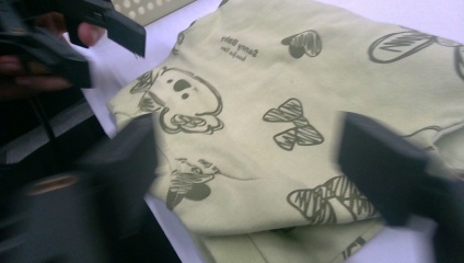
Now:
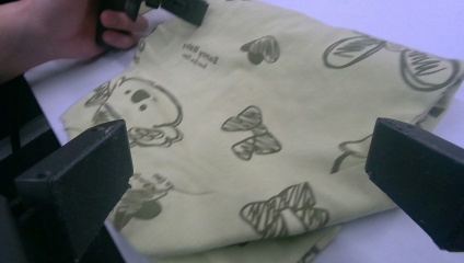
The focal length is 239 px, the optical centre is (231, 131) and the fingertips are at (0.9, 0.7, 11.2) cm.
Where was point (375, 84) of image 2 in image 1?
[426, 80]
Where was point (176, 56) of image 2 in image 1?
[215, 49]
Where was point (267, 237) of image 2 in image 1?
[315, 223]
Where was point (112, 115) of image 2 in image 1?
[156, 102]
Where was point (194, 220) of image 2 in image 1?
[242, 203]
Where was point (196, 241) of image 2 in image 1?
[246, 222]
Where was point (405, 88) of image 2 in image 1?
[460, 83]
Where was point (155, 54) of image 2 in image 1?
[194, 46]
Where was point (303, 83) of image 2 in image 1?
[346, 77]
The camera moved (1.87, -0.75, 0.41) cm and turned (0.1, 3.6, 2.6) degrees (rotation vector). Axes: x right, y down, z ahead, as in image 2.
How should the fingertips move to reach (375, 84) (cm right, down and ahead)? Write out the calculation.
Match in image 1: (426, 80)
Lens distortion: small
With the camera's turn undone = (426, 80) rotated by (-0.1, -3.6, -2.6) degrees = (400, 75)
Disparity in x = 400 - 375 = 25 px
Pixels from centre = 400 - 231 = 169 px
Depth = (focal length × move right - pixels from centre × move ahead) / disparity = (239 × 1.87 - 169 × 0.41) / 25 = (446.93 - 69.29) / 25 = 377.64 / 25 = 15.1 cm
Right of the camera = (x - centre x) × depth / focal length = (375 - 231) × 15.1 / 239 = 9.1 cm
Down from the camera = (y - centre y) × depth / focal length = (84 - 131) × 15.1 / 239 = -3.0 cm
From the fingertips = (right, down, depth) - fingertips = (9.1, -3.0, 15.1) - (0.9, 0.7, 11.2) = (8.2, -3.7, 3.9) cm
Between the fingers? no
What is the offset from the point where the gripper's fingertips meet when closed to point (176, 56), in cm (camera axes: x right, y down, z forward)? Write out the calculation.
Match in image 1: (215, 49)
Lens distortion: small
With the camera's turn undone = (215, 49) rotated by (-0.1, -3.6, -2.6) degrees = (196, 50)
Disparity in x = 196 - 176 = 20 px
Pixels from centre = 196 - 231 = -35 px
Depth = (focal length × move right - pixels from centre × move ahead) / disparity = (239 × 1.87 - (-35) × 0.41) / 20 = (446.93 - (-14.35)) / 20 = 461.28 / 20 = 23.1 cm
Right of the camera = (x - centre x) × depth / focal length = (176 - 231) × 23.1 / 239 = -5.3 cm
Down from the camera = (y - centre y) × depth / focal length = (56 - 131) × 23.1 / 239 = -7.2 cm
From the fingertips = (right, down, depth) - fingertips = (-5.3, -7.2, 23.1) - (0.9, 0.7, 11.2) = (-6.2, -7.9, 11.9) cm
Between the fingers? no
